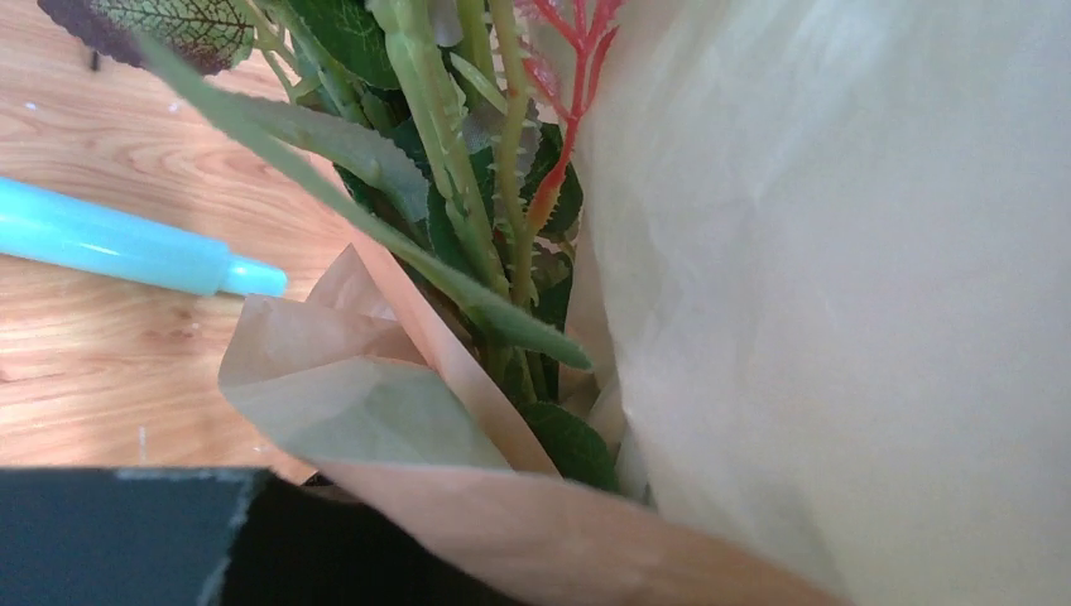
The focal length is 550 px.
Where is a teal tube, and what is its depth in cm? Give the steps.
Location: (65, 232)
Edges: (132, 281), (146, 220)
Size in the image = √((146 − 132)² + (281 − 220)²) = 63 px
Physical size ≈ 3.1 cm
Depth = focal length × physical size ÷ size in the image = 550 × 3.1 ÷ 63 = 27.1 cm
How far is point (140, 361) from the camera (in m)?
0.28
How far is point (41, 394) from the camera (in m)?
0.25
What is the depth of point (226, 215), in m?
0.33
